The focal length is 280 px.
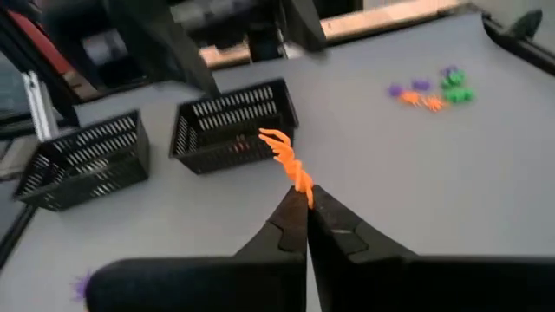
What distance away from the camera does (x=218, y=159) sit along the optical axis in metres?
0.344

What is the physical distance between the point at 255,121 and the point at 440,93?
26.4cm

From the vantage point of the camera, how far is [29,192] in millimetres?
330

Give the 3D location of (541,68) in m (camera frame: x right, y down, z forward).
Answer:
(0.364, -0.120, 0.385)

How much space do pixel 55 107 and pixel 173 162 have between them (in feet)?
0.829

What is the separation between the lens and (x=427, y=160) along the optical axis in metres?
0.320

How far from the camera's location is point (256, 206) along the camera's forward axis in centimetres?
32.2

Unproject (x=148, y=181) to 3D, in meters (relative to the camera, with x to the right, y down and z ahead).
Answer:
(-0.172, 0.036, 0.381)

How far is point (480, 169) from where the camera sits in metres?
0.299

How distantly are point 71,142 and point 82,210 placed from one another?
11.1cm

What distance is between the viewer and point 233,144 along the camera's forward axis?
327mm

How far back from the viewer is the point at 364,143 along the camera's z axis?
355 mm

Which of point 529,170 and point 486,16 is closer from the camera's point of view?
point 529,170

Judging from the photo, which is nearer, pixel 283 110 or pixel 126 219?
pixel 126 219

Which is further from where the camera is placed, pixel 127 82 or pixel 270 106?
pixel 270 106

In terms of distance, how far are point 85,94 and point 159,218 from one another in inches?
13.00

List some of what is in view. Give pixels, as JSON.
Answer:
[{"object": "orange spider trinket", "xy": [286, 160]}]

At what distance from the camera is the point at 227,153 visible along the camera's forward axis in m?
0.338
